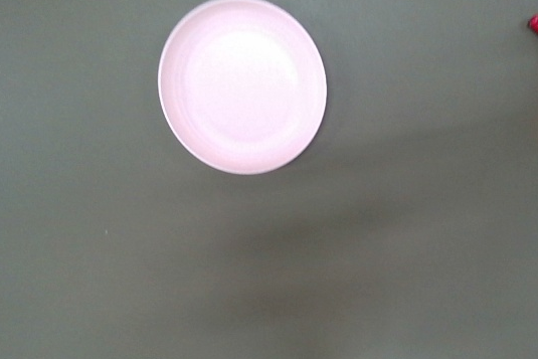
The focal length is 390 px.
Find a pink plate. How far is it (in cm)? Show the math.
Pixel: (242, 77)
Endpoints: (202, 4), (282, 164)
Size in pixels = sqrt((282 - 202)^2 + (164 - 4)^2) = 179 px
Real size: about 20.0 cm
Depth = focal length * real size / size in pixels = 390 * 20.0 / 179 = 43.6 cm
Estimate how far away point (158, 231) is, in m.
0.542
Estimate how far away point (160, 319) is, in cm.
59.1
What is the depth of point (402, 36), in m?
0.459
